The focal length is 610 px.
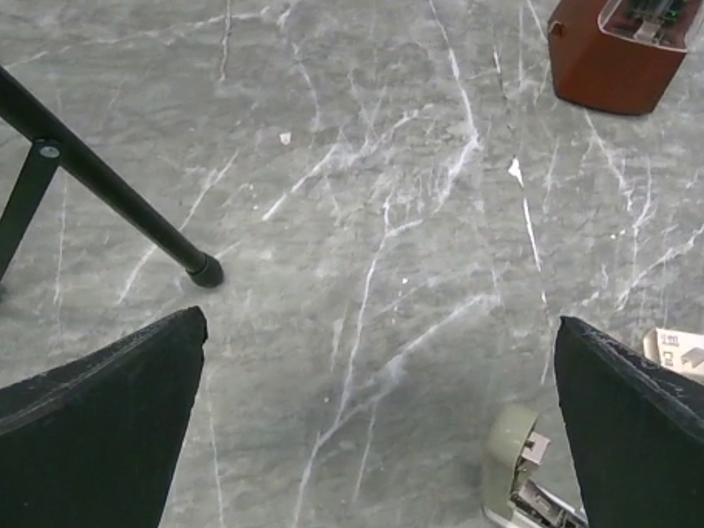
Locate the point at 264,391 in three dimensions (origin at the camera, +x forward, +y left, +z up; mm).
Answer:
(362, 51, -75)

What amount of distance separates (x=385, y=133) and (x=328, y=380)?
0.193m

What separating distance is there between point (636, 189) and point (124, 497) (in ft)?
1.522

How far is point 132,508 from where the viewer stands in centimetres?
11.6

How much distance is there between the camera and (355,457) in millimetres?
354

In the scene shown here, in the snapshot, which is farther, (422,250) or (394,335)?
(422,250)

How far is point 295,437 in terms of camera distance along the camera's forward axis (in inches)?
13.93

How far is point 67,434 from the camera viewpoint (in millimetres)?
95

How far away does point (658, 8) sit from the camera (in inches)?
16.93

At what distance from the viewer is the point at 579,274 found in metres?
0.430

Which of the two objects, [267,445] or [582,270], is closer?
[267,445]

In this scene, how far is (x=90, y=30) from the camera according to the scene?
1.480 ft

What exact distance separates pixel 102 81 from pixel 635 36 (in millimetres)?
397

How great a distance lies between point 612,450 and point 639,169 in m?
0.441

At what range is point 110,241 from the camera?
38.6 centimetres

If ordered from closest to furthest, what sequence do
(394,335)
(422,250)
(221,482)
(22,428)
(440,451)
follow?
(22,428) < (221,482) < (440,451) < (394,335) < (422,250)

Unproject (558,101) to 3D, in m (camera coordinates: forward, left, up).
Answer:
(0.499, -0.176, 0.139)

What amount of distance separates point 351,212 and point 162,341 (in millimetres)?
300

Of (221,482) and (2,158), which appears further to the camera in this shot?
(2,158)

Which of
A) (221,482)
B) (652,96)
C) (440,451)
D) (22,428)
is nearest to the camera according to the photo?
(22,428)

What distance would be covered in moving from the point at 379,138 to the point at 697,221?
269 mm

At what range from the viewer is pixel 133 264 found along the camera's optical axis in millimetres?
382

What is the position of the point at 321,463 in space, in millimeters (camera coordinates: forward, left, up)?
(350, 17, -114)
